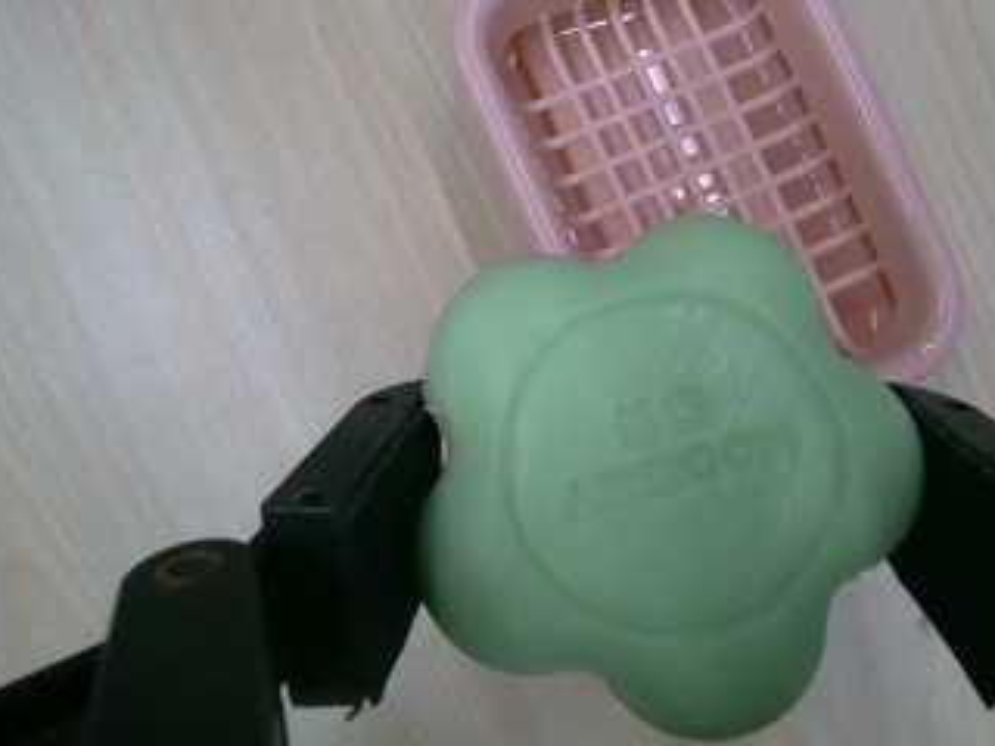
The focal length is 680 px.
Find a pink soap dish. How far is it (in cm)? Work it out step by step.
Pixel: (666, 110)
Endpoints: (505, 191), (918, 191)
Size in pixels = 918 − 505 = 413 px
Actual size ≈ 9.3 cm
Depth = focal length × actual size / size in pixels = 680 × 9.3 / 413 = 15.3 cm
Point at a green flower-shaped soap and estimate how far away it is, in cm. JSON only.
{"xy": [679, 483], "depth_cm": 7.0}
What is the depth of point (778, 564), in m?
0.070
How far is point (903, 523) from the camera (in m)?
0.081
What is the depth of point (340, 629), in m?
0.066
